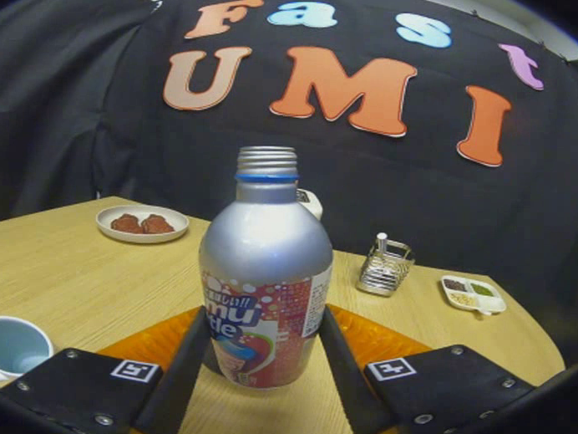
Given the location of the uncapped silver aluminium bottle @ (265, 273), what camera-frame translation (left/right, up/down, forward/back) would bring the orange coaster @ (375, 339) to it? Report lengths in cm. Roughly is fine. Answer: 5 centimeters to the left, 4 centimeters up, 1 centimeter forward
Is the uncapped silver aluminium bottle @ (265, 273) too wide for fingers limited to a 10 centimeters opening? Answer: nope
